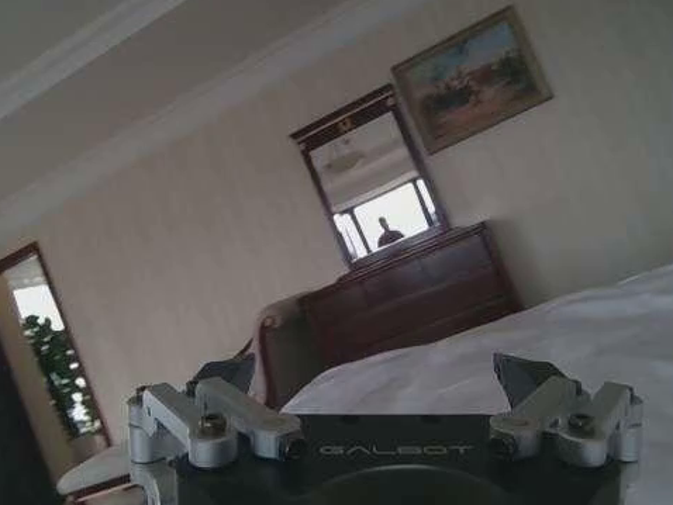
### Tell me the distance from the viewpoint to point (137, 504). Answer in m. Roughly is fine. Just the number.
3.7

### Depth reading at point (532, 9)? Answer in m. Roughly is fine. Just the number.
3.2

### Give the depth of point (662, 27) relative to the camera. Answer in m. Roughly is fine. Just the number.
3.0

